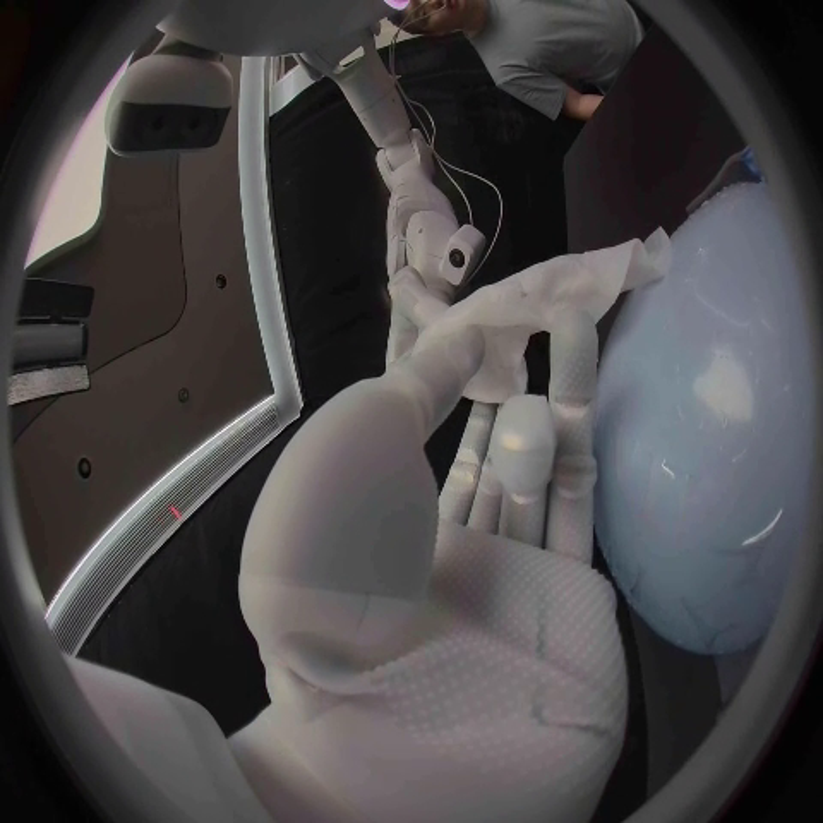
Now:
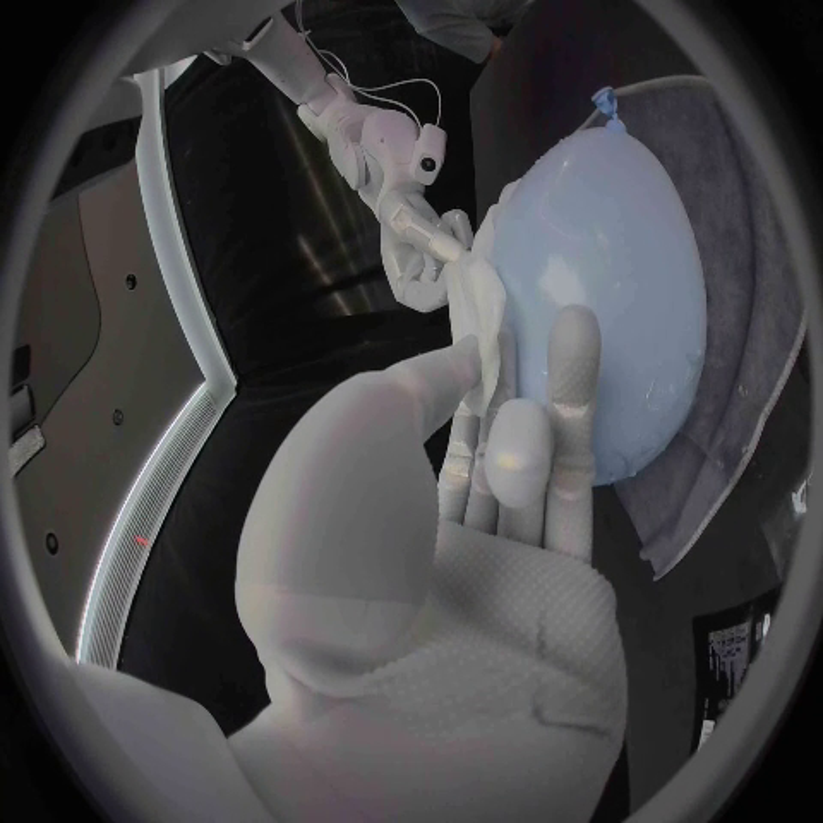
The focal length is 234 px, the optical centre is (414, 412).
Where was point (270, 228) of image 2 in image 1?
[357, 270]
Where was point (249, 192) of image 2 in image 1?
[342, 231]
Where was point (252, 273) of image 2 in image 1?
[335, 308]
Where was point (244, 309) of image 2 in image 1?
[322, 340]
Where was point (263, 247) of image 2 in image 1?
[349, 286]
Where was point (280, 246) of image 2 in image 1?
[365, 288]
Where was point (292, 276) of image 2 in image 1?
[373, 321]
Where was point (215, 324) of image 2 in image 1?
[292, 346]
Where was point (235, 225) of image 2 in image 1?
[325, 259]
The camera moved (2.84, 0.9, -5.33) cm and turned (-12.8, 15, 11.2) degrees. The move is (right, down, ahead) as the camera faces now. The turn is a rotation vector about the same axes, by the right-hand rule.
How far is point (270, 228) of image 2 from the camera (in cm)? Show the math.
In image 1: (357, 270)
Lens distortion: too large to triangulate
Depth by eye ≈ 87.4 cm
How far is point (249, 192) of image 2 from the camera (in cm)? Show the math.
In image 1: (342, 231)
Lens distortion: too large to triangulate
Depth by eye ≈ 76.1 cm
